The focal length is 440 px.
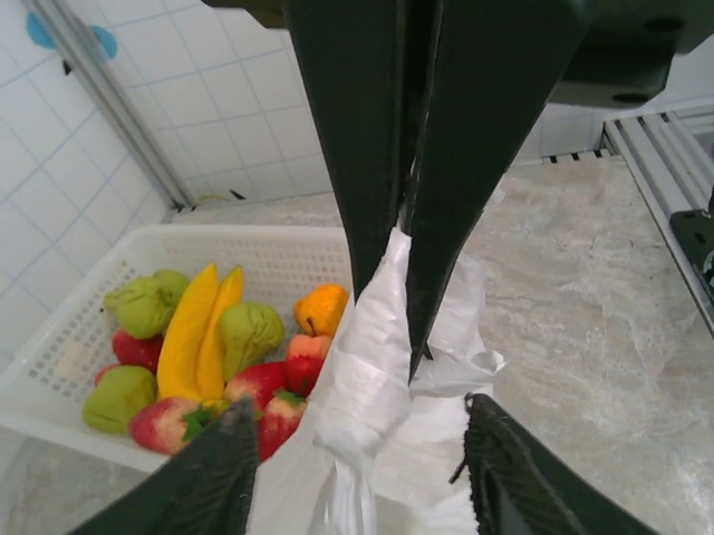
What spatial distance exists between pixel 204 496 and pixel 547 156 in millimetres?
690

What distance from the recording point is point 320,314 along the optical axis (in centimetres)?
43.9

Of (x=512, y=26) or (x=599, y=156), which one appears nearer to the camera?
(x=512, y=26)

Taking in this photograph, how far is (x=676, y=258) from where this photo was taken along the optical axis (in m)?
0.455

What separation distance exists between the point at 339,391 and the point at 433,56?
0.182 feet

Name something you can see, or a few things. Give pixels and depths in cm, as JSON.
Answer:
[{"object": "white lattice basket", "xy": [66, 346], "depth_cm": 47.8}, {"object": "banana", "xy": [190, 334], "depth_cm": 45.9}]

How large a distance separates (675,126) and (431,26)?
691 millimetres

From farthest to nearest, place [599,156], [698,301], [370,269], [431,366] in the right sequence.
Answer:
[599,156], [698,301], [431,366], [370,269]

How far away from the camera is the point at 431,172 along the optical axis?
73mm

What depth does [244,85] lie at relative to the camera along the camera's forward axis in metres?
0.662

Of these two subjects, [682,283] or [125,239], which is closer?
[682,283]

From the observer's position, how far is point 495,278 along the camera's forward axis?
49.6 cm

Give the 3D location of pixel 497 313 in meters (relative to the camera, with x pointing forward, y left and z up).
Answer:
(0.463, -0.150, -0.047)

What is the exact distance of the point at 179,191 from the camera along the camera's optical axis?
80.6 cm

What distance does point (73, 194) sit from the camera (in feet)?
2.049

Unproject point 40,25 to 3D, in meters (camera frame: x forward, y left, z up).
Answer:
(0.596, 0.433, 0.337)

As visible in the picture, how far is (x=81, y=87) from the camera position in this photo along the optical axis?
0.651 m

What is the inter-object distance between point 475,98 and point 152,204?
31.97 inches
